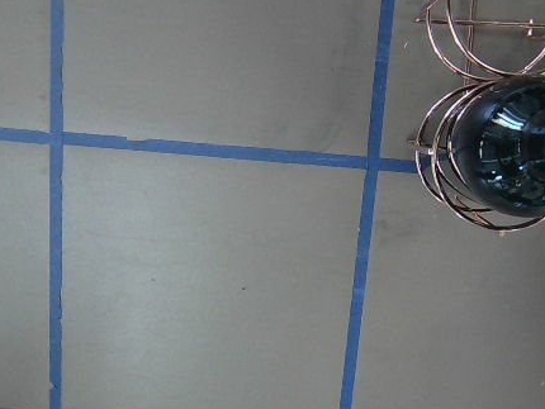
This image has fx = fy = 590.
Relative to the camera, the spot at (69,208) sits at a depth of 47.7 centimetres.
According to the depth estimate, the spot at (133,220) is 47.4 centimetres from the camera.
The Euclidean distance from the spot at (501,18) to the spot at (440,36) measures 4.6 centimetres.
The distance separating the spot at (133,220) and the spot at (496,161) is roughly 29.7 centimetres.
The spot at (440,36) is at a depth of 42.7 centimetres.
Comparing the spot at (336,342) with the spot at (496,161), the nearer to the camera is the spot at (496,161).
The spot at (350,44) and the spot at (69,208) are 25.4 centimetres apart.
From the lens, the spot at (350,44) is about 43.4 centimetres away.
